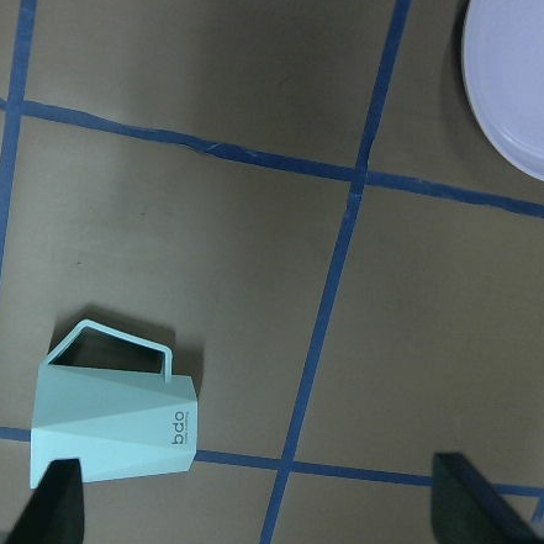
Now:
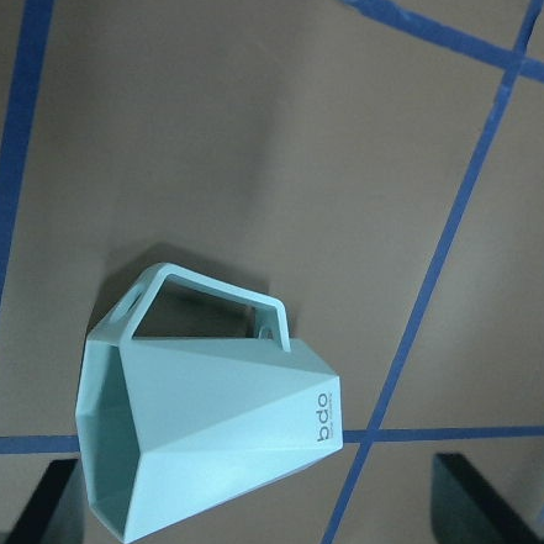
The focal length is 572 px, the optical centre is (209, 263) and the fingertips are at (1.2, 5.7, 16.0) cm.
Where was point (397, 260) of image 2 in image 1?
[283, 323]
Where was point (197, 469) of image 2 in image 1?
[75, 446]
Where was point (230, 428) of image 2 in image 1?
[98, 423]
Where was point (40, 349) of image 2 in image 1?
[16, 370]
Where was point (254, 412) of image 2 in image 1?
[118, 416]
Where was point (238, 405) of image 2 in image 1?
[108, 410]
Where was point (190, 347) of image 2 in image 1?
[89, 372]
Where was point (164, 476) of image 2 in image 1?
[50, 446]
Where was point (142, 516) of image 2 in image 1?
[38, 472]
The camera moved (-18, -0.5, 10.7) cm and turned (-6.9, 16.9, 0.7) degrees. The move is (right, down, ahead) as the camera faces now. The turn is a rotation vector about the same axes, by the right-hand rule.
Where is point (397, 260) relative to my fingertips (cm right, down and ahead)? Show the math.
Match in image 1: (283, 323)
Lens distortion: small
Corrected for the turn = (283, 323) rotated by (6.9, -16.9, -0.7) degrees = (113, 254)
Parallax in x = 113 - 397 = -284 px
Pixels from centre = 113 - 209 = -96 px
Depth = (focal length * move right - pixels from centre * move ahead) / parallax = (572 * (-18) - (-96) * 10.7) / (-284) = (-10296 - (-1027.2)) / (-284) = -9268.8 / (-284) = 32.6 cm
Right of the camera = (x - centre x) * depth / focal length = (397 - 209) * 32.6 / 572 = 10.7 cm
Down from the camera = (y - centre y) * depth / focal length = (260 - 263) * 32.6 / 572 = -0.2 cm
From the fingertips = (right, down, depth) - fingertips = (10.7, -0.2, 32.6) - (1.2, 5.7, 16.0) = (9.5, -5.9, 16.6) cm
Between the fingers? no
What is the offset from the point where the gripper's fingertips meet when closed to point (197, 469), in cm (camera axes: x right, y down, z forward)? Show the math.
Match in image 1: (75, 446)
Lens distortion: small
Corrected for the turn = (75, 446) rotated by (6.9, -16.9, -0.7) degrees = (-112, 392)
Parallax in x = -112 - 197 = -309 px
Pixels from centre = -112 - 209 = -321 px
Depth = (focal length * move right - pixels from centre * move ahead) / parallax = (572 * (-18) - (-321) * 10.7) / (-309) = (-10296 - (-3434.7)) / (-309) = -6861.3 / (-309) = 22.2 cm
Right of the camera = (x - centre x) * depth / focal length = (197 - 209) * 22.2 / 572 = -0.5 cm
Down from the camera = (y - centre y) * depth / focal length = (469 - 263) * 22.2 / 572 = 8.0 cm
From the fingertips = (right, down, depth) - fingertips = (-0.5, 8.0, 22.2) - (1.2, 5.7, 16.0) = (-1.7, 2.3, 6.2) cm
Between the fingers? no
